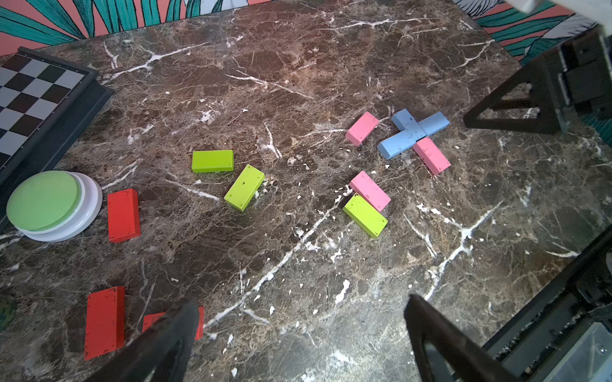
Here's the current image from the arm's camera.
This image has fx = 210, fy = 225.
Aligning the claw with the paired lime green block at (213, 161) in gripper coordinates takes 129 mm left and 26 mm down.
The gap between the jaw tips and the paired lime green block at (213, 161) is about 272 mm.
